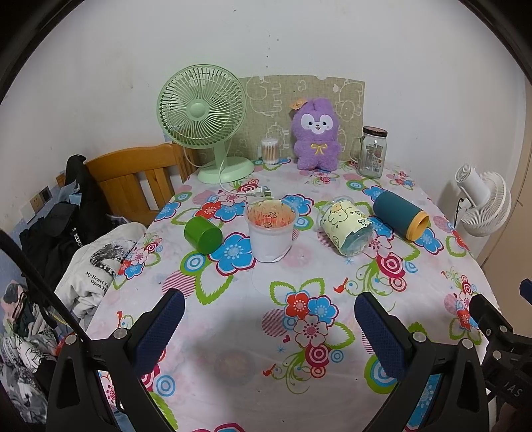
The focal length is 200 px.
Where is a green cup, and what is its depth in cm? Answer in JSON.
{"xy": [205, 237], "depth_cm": 31.0}
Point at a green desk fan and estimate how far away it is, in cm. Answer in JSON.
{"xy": [202, 102], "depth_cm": 36.4}
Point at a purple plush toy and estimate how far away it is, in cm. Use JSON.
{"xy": [315, 123], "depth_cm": 50.5}
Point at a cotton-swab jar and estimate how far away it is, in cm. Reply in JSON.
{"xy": [270, 144], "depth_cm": 58.5}
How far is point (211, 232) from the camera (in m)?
0.315
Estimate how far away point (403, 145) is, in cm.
56.7
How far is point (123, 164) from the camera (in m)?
0.642
